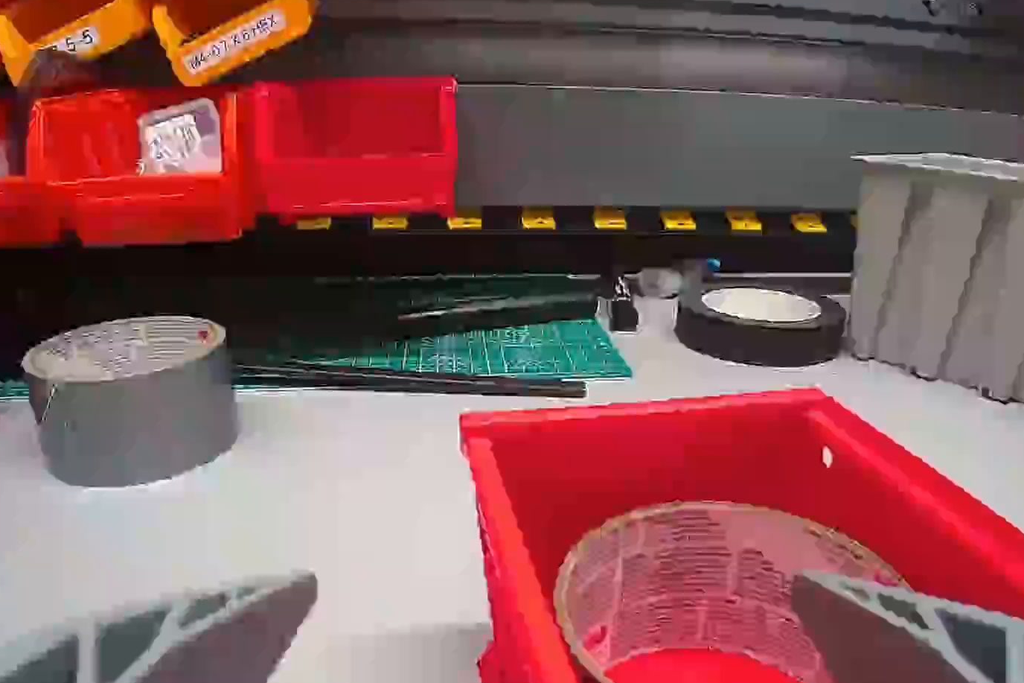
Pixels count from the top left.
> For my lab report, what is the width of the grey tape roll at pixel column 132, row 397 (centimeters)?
Approximately 8.2 centimeters.
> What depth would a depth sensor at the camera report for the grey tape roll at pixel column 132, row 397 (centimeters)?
Approximately 28.2 centimeters.
